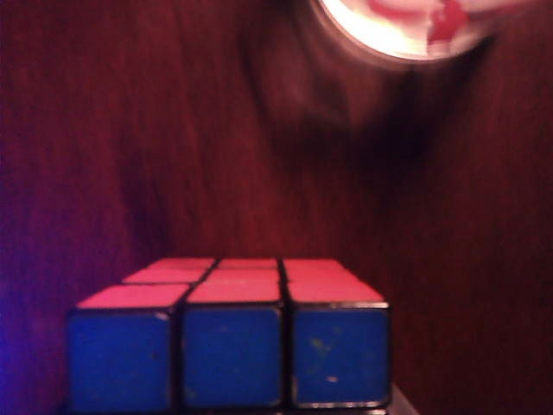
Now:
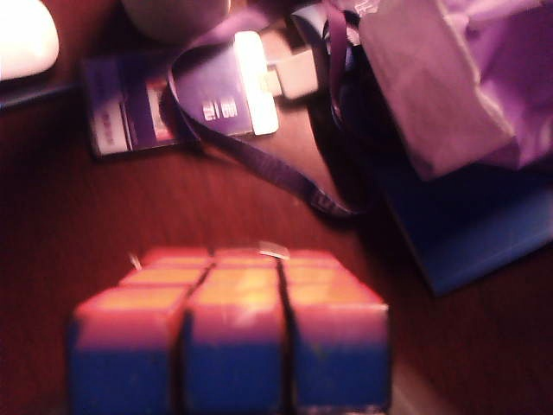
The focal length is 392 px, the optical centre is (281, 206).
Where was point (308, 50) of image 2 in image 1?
out of view
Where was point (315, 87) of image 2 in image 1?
out of view
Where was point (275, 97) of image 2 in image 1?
out of view
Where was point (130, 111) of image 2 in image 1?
out of view
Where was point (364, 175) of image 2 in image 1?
out of view
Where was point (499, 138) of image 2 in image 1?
out of view
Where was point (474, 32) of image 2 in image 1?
out of view
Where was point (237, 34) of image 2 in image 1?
out of view
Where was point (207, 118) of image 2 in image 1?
out of view
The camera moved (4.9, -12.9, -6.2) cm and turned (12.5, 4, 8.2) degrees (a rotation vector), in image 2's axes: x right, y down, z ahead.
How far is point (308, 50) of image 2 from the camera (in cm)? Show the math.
Same point in image 1: out of view, so can't triangulate
Depth ≈ 23.8 cm
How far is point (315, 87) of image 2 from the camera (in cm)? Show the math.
Same point in image 1: out of view, so can't triangulate
Depth ≈ 23.5 cm
